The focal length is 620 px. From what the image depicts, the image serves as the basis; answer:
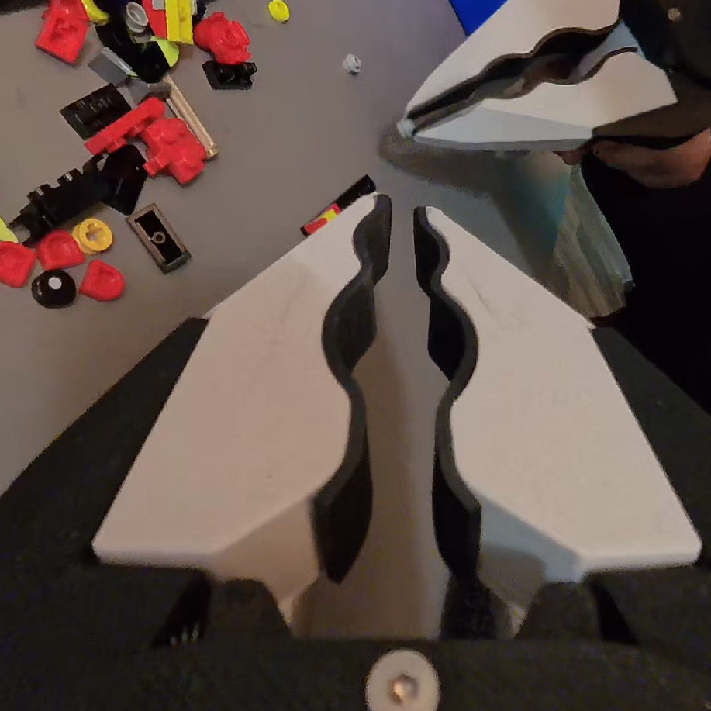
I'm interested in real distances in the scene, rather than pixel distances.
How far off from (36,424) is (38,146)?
60 mm

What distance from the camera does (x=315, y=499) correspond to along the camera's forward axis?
7.3 centimetres

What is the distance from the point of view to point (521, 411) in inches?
3.18

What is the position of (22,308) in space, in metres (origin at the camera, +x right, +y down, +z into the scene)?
(-0.065, -0.010, 0.131)

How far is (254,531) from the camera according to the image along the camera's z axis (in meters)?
0.07

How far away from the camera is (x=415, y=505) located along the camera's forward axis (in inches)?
8.58

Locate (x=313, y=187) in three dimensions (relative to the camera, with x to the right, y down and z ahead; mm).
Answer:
(-13, -59, 211)

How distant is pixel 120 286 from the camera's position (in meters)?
0.14

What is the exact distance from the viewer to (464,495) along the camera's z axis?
0.240 ft

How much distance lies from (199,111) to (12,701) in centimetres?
15.5

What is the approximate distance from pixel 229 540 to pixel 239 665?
1.5 centimetres

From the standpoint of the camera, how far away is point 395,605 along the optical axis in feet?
0.65

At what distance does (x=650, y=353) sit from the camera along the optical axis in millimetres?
353

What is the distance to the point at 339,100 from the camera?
9.29 inches

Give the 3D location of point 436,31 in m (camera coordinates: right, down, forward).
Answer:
(0.046, -0.182, 0.325)
